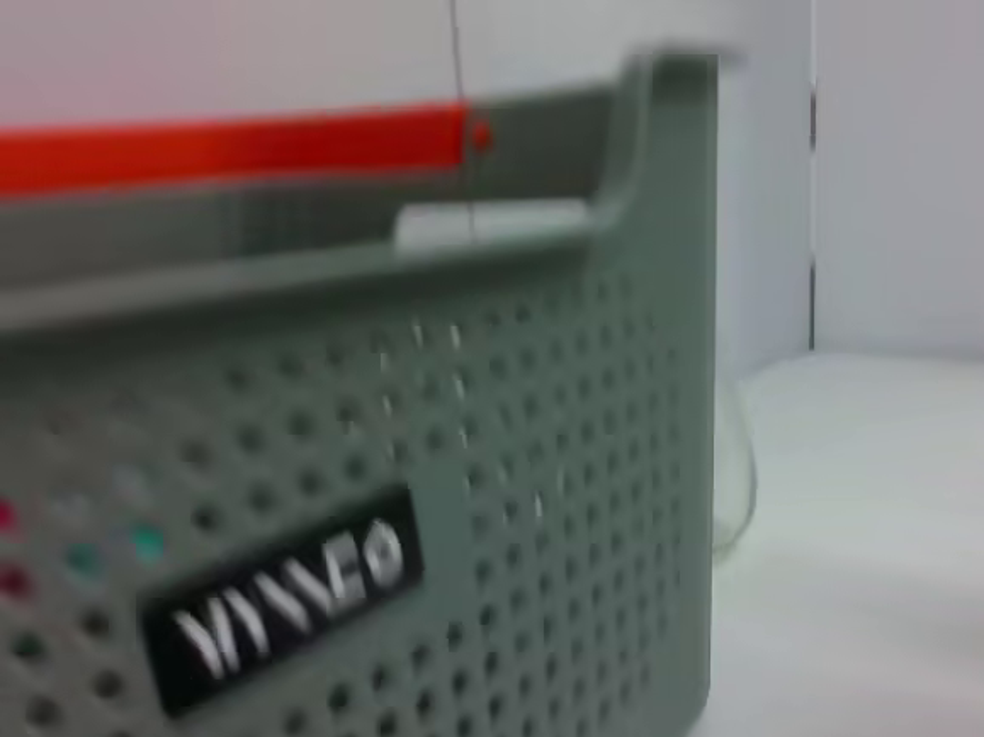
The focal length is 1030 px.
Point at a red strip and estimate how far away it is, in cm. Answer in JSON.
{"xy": [417, 140], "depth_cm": 39.6}
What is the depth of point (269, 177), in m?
0.433
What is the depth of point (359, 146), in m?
0.413
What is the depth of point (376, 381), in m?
0.193
